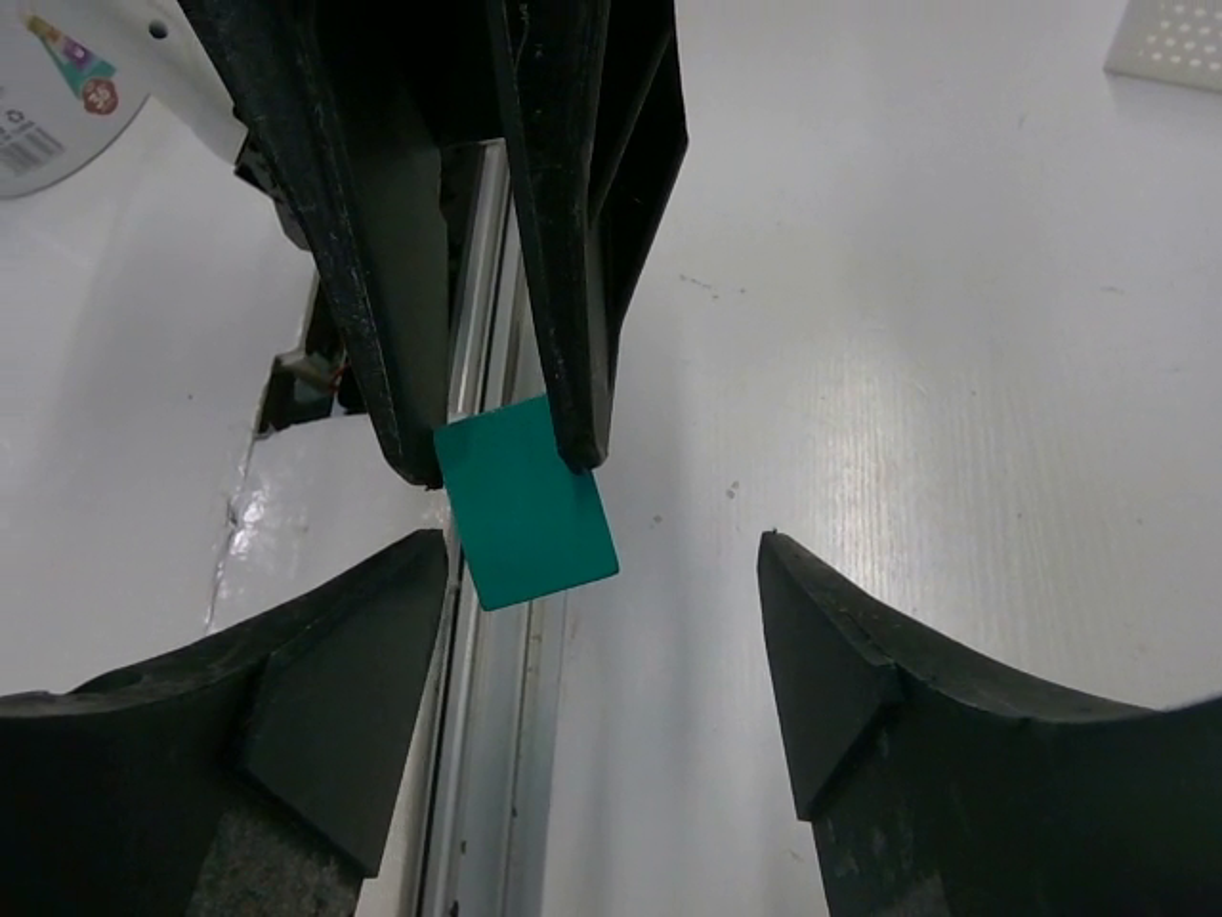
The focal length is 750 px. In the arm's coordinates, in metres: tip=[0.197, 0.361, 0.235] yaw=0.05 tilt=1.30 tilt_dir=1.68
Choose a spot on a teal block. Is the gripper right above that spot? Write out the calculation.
Teal block: pixel (526, 501)
Spot straight below the gripper: (598, 549)
Offset right in the picture ≈ -0.006 m
Offset up in the picture ≈ 0.002 m
Picture right, in the arm's axes = (cos(yaw), sin(yaw)) = (cos(0.05), sin(0.05)) = (0.999, 0.050)
Picture up, in the arm's axes = (-sin(yaw), cos(yaw)) = (-0.050, 0.999)
Move = offset right × picture right + offset up × picture up = -0.006 × (0.999, 0.050) + 0.002 × (-0.050, 0.999) = (-0.006, 0.002) m
Target = tip + move = (0.197, 0.361) + (-0.006, 0.002) = (0.191, 0.363) m
Length of the move = √((-0.006)² + 0.002²) = 0.006 m
Lined up (within 0.02 m)? 0.006 < 0.02, so yes
